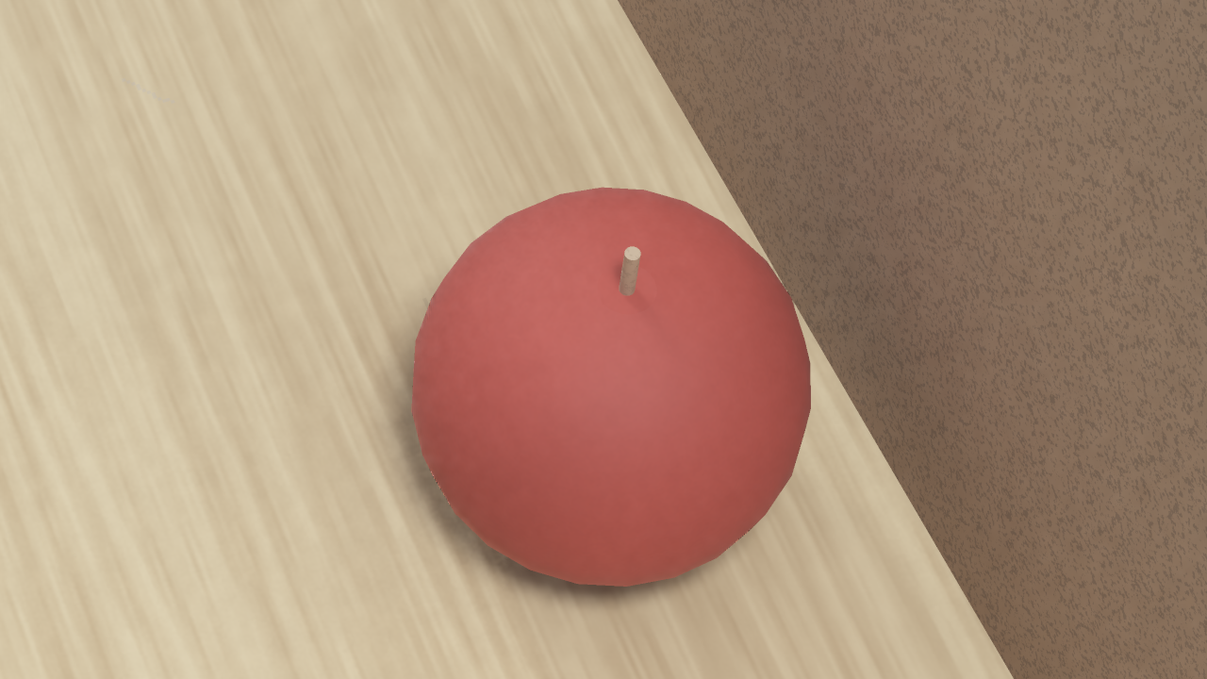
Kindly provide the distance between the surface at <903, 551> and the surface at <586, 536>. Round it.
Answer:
3 inches
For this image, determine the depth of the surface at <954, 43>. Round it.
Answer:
20 inches
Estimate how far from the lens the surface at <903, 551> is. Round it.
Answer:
23 inches
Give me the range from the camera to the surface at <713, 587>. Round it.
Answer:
23 inches
